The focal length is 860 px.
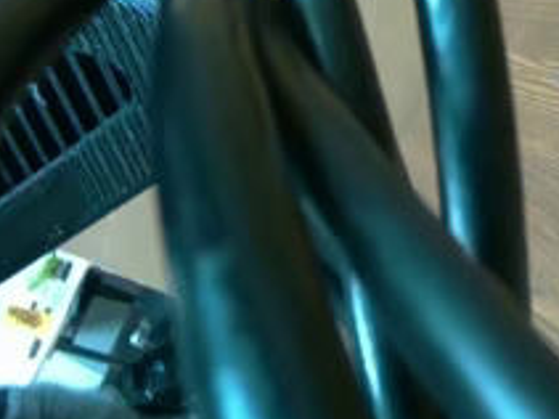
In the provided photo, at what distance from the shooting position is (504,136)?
0.074 meters

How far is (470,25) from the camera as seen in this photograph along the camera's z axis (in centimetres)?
7.4

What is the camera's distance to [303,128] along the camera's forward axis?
0.232 feet

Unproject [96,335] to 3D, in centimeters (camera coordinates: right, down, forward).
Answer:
(-72.0, 51.9, 392.3)

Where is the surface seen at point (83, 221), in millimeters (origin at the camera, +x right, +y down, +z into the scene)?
(-25, 1, 124)

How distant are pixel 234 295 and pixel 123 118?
2.29 inches

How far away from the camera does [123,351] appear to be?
390.9cm

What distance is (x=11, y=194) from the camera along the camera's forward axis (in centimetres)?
12.6

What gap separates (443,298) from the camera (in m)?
0.060

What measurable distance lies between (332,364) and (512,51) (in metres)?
0.762

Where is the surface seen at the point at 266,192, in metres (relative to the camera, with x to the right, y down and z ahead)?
(-0.001, -0.001, 0.063)

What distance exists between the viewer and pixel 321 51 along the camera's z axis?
0.077 m

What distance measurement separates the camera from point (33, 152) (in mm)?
124

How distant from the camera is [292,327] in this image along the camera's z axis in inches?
2.23
